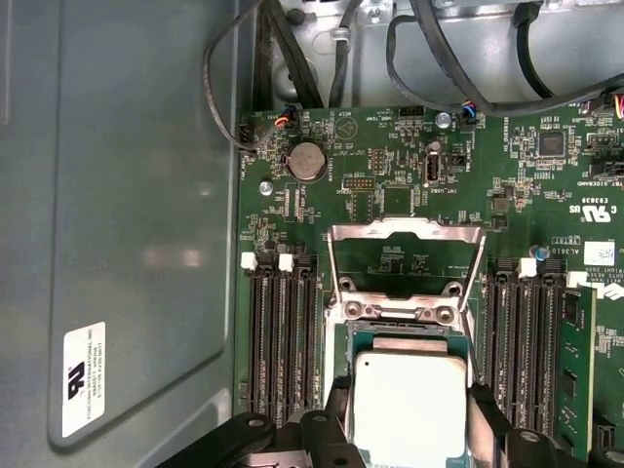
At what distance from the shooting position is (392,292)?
20.2 cm

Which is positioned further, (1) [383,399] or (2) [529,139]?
(2) [529,139]

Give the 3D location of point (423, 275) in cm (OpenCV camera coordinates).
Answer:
(5.8, 1.8, 19.9)

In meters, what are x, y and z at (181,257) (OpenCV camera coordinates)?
(-0.055, 0.007, 0.166)

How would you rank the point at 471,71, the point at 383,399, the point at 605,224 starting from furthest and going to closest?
1. the point at 471,71
2. the point at 605,224
3. the point at 383,399

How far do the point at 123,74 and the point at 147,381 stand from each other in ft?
0.36

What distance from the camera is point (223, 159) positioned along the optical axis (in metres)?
0.20

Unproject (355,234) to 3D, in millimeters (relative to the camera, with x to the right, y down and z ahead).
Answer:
(18, -3, 153)

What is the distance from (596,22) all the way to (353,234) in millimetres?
177

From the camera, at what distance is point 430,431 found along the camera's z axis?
5.61 inches

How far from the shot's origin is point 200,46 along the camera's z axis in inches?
6.96

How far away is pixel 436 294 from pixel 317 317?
0.207 feet

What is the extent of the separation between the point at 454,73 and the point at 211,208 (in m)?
0.12

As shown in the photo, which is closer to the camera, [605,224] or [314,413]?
[314,413]

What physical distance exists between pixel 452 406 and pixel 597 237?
0.372 ft

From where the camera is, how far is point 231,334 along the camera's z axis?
216 mm

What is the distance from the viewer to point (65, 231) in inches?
4.12

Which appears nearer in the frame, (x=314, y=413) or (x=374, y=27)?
(x=314, y=413)

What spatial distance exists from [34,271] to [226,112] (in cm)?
13.6

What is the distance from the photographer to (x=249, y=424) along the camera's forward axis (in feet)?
0.35

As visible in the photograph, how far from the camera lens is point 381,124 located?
7.99 inches

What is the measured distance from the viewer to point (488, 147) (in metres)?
0.19

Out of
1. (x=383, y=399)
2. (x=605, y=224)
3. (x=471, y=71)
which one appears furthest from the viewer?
(x=471, y=71)
